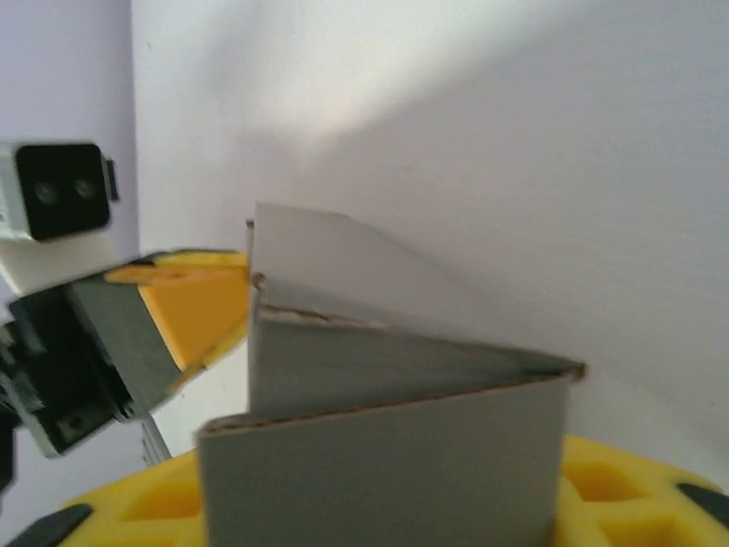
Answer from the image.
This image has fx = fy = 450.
**Question:** How far is the surface at x=212, y=42 from where the picture was taken?
[a] 29.6 centimeters
[b] 16.0 centimeters
**Answer:** [a]

**Question:** At what distance from the camera does the surface at x=74, y=59 appear?
[a] 50.1 centimeters
[b] 167.6 centimeters
[c] 91.7 centimeters
**Answer:** [a]

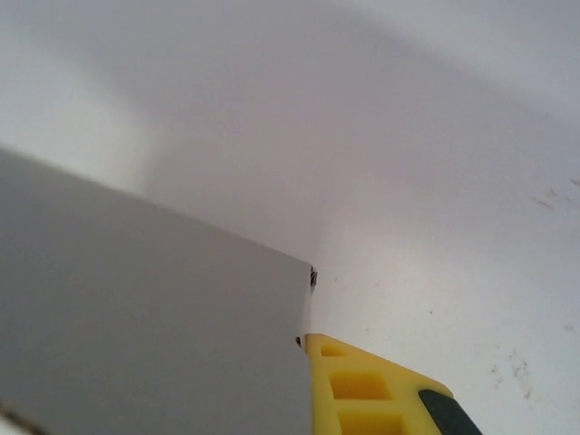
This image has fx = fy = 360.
**Question:** How far is the surface at x=272, y=369 from where the picture was taken?
[a] 18.2 centimeters
[b] 7.3 centimeters
[c] 11.5 centimeters
[d] 4.6 centimeters
**Answer:** [b]

**Question:** At what distance from the camera does the surface at x=412, y=268 appear?
[a] 23.6 centimeters
[b] 15.7 centimeters
**Answer:** [a]

